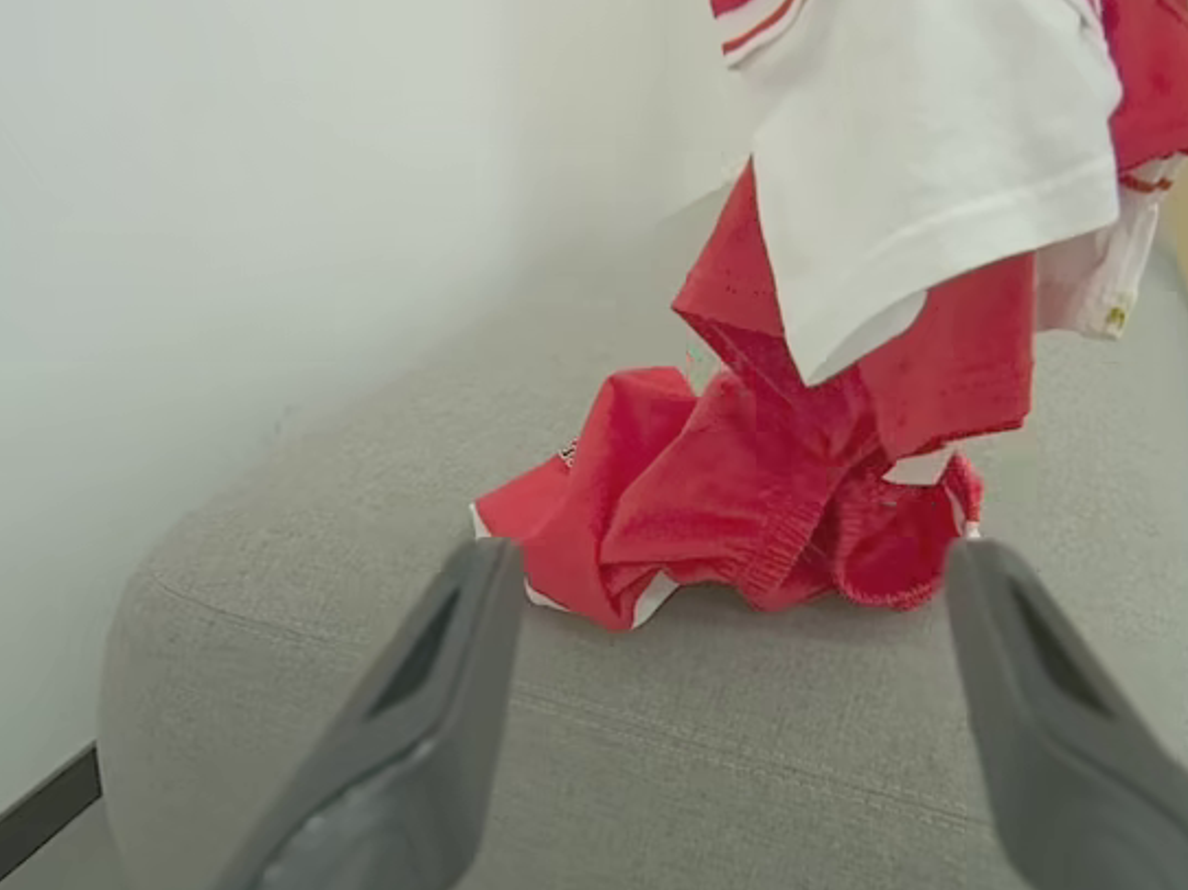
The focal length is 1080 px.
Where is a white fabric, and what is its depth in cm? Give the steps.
Location: (937, 80)
Edge pixels: (758, 205), (1099, 29)
Span in pixels = √((1099 - 758)² + (205 - 29)²) = 384 px
Actual span ≈ 10.0 cm
Depth = focal length · actual span / span in pixels = 1080 · 10.0 / 384 = 28.1 cm
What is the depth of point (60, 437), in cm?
76.9
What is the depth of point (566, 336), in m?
0.777
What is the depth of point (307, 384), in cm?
101.0
